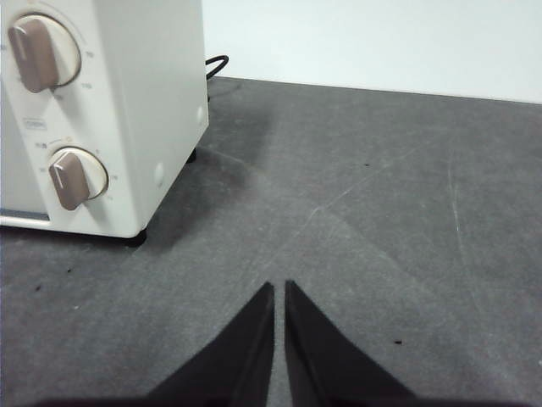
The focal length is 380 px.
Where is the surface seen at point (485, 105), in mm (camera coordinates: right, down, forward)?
(345, -160, 637)

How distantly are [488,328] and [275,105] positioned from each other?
42.4cm

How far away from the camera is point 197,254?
0.30 m

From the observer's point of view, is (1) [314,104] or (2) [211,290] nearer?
(2) [211,290]

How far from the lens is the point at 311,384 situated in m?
0.08

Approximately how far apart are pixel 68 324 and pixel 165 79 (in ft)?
0.59

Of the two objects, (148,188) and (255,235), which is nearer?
(148,188)

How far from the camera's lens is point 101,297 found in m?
0.26

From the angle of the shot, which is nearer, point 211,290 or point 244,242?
point 211,290

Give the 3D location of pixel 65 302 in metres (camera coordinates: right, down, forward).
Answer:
(-0.142, 0.067, 0.256)

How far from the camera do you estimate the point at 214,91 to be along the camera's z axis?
2.025 ft

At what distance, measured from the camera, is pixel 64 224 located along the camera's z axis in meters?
0.27

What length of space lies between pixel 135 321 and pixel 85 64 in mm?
157

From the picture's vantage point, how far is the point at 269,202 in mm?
368

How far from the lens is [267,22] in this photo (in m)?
0.63

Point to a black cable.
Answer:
[224,59]

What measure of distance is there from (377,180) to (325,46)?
1.060 feet

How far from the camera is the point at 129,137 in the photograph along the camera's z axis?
0.24 meters
